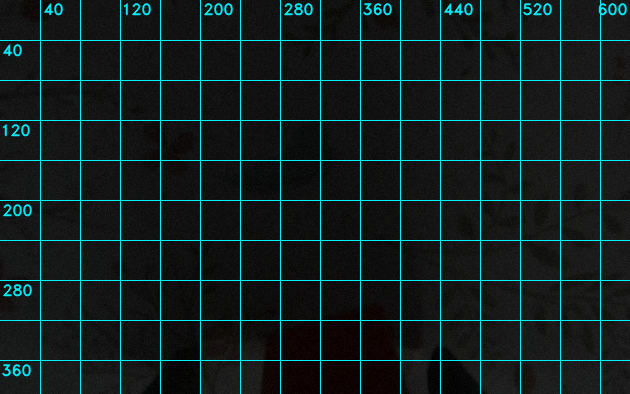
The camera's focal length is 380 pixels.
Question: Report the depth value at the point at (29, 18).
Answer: About 78 millimeters

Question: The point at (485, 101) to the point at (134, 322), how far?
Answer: About 102 millimeters

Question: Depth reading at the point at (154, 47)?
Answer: About 81 millimeters

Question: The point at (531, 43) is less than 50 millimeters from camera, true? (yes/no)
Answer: No

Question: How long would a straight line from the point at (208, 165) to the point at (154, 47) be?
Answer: About 28 millimeters

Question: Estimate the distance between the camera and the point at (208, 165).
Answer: About 90 millimeters

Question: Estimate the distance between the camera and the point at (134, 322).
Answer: About 102 millimeters

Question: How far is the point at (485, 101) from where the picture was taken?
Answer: About 89 millimeters

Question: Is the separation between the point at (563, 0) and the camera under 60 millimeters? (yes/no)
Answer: No

